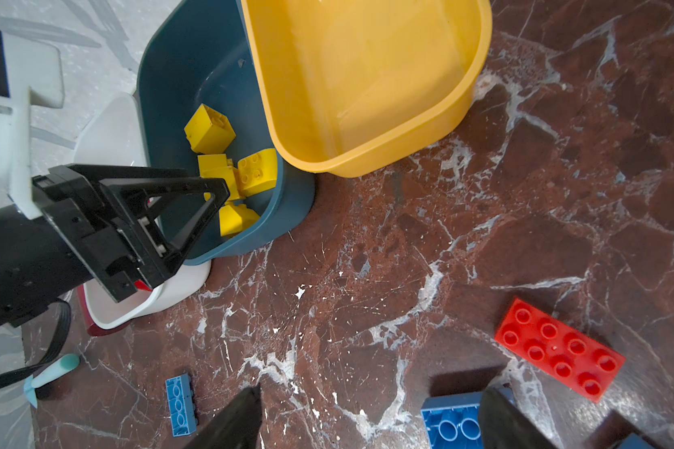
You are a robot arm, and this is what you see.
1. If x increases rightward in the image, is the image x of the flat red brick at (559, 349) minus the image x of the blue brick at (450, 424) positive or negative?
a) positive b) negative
a)
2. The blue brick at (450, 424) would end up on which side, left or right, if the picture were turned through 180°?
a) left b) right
a)
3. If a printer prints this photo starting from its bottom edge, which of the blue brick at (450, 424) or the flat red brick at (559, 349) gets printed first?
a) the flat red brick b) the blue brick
b)
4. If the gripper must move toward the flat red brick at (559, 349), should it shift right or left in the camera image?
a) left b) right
b)
